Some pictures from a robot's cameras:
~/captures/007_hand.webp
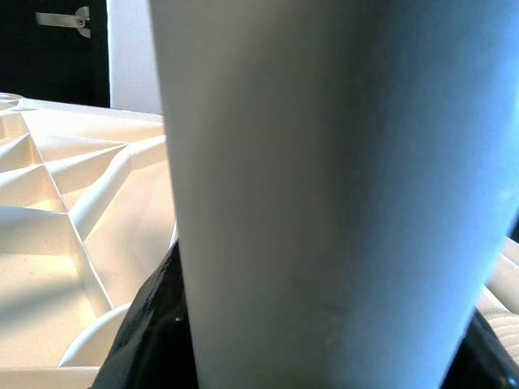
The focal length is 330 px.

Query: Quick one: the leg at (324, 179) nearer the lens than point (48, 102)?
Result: Yes
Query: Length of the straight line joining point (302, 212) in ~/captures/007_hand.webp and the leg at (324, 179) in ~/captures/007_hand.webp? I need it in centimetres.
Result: The vector from point (302, 212) in ~/captures/007_hand.webp to the leg at (324, 179) in ~/captures/007_hand.webp has a length of 0.6 cm.
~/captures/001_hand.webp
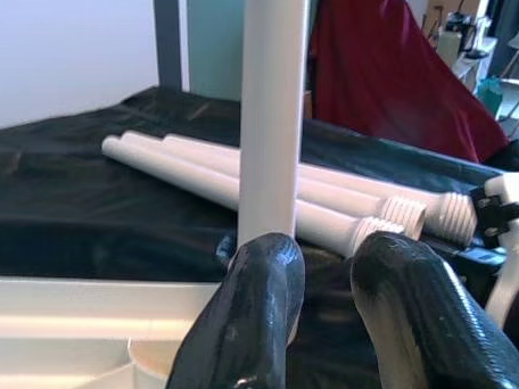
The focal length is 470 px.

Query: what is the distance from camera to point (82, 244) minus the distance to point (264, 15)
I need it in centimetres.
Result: Relative to point (264, 15), point (82, 244) is further back by 13.2 cm.
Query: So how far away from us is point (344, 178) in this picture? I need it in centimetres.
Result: The camera is separated from point (344, 178) by 44.6 cm.
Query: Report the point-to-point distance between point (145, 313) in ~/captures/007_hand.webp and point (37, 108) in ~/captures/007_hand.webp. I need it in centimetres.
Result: Point (145, 313) in ~/captures/007_hand.webp and point (37, 108) in ~/captures/007_hand.webp sit about 40.4 cm from each other.
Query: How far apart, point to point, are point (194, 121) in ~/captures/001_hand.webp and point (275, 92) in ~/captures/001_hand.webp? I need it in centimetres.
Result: The segment joining point (194, 121) in ~/captures/001_hand.webp and point (275, 92) in ~/captures/001_hand.webp has a length of 40.7 cm.
